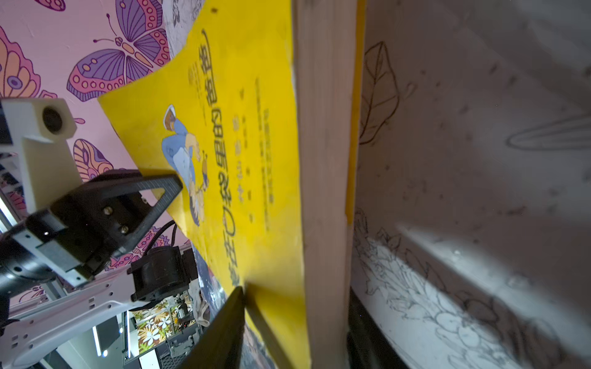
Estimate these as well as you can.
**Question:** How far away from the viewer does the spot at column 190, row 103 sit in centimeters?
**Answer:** 11.7

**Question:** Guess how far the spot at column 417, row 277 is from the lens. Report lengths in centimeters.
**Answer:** 9.5

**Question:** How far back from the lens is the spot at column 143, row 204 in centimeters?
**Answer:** 22.0

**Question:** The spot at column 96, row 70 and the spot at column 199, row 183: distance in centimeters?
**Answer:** 55.9

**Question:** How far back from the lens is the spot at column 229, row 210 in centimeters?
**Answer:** 9.8

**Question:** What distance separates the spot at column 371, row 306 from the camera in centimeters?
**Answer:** 12.3

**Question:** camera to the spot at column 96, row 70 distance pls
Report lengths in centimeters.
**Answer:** 47.1

